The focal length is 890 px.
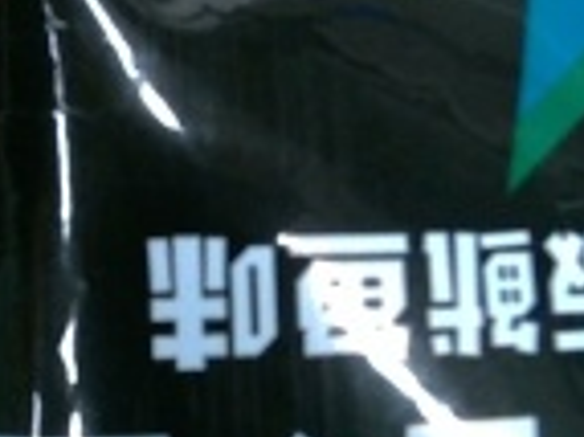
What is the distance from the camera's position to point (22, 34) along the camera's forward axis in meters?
0.059

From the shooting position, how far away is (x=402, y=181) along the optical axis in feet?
0.206

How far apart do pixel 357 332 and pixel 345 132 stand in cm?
1.4

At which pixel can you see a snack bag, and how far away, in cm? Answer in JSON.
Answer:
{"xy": [349, 283], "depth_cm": 6.1}

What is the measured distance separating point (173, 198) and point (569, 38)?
0.100ft

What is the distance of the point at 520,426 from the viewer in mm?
62

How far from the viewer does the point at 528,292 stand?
0.063 metres

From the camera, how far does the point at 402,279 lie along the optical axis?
6.2 cm

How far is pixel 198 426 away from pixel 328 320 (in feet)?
0.037

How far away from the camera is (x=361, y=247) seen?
6.2cm

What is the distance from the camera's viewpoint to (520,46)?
0.065 m

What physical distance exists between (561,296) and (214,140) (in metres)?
0.026

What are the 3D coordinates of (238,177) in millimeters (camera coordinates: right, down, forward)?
(-4, -3, 60)

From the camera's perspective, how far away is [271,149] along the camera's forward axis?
0.201 ft

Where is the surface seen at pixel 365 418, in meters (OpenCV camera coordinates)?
(0.005, 0.014, 0.060)
